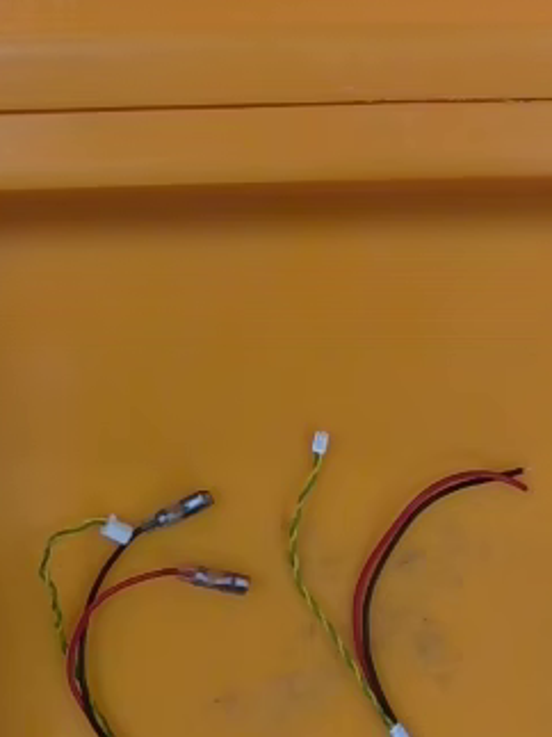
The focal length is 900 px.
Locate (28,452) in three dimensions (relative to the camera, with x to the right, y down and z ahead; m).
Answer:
(-0.073, 0.025, 0.270)

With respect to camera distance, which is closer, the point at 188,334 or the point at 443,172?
the point at 443,172

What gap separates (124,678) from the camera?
0.936ft

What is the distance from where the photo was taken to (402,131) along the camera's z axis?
0.605 feet

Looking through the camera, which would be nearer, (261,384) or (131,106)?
(131,106)

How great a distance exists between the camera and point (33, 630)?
11.14 inches

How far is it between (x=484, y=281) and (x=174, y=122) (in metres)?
0.11

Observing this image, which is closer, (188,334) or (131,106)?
(131,106)

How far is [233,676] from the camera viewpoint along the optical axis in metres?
0.28

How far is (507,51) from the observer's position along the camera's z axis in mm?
180

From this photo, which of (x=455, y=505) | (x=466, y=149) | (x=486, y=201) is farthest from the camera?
(x=455, y=505)

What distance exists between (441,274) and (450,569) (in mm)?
91

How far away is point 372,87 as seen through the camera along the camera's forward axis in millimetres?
183

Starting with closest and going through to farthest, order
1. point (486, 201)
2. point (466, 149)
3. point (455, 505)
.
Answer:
point (466, 149) < point (486, 201) < point (455, 505)

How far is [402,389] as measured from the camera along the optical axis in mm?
261

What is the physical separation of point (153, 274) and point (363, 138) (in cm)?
9.1

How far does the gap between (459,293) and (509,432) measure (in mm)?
45

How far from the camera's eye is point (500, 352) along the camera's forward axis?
10.16 inches

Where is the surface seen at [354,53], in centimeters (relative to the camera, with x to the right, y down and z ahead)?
(1.6, -6.4, 18.2)

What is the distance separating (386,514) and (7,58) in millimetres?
162

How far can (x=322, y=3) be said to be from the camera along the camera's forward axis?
0.784 ft

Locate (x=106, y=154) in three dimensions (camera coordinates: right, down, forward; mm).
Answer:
(-35, -44, 188)

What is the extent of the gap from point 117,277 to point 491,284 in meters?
0.11
